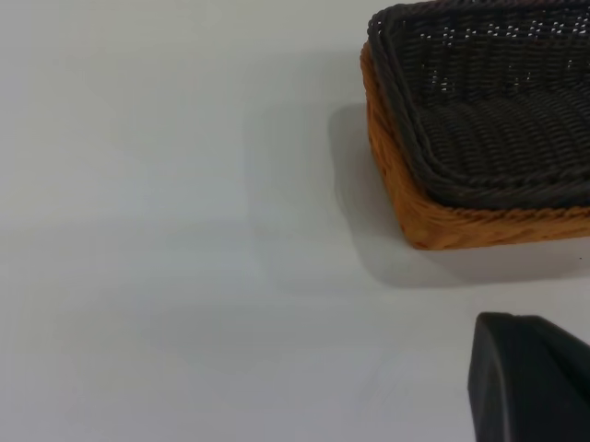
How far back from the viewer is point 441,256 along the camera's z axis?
0.508m

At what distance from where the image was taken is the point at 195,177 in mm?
525

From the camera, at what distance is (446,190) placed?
0.390m

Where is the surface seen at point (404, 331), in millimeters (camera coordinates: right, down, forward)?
(86, 86, 469)

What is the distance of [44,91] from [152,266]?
21.3 cm

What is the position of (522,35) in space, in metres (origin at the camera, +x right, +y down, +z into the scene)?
(0.203, -0.177, 0.524)

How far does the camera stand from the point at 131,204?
0.499m

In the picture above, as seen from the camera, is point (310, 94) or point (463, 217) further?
point (310, 94)

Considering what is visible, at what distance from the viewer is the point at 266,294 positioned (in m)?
0.472

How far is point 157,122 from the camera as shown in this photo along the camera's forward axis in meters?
0.552

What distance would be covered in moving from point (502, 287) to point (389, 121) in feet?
0.604

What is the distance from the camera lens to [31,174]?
0.491 metres

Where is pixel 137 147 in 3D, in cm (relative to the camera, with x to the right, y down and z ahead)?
(-15.3, -7.5, 53.1)

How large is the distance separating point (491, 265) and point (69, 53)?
46.0 cm

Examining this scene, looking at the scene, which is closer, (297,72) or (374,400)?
(374,400)

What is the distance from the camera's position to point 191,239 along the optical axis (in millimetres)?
490

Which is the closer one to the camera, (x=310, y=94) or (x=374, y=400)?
(x=374, y=400)

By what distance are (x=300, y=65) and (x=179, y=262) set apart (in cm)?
27.3

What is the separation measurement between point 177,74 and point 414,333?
0.353m

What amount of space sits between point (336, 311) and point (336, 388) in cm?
6.3

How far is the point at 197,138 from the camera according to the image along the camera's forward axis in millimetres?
549
